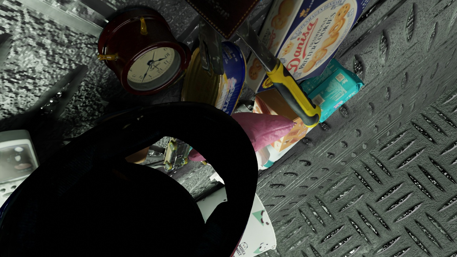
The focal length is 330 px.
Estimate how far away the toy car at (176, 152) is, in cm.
59.5
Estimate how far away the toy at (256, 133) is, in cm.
55.2
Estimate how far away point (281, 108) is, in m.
0.625
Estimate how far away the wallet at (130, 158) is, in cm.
48.5
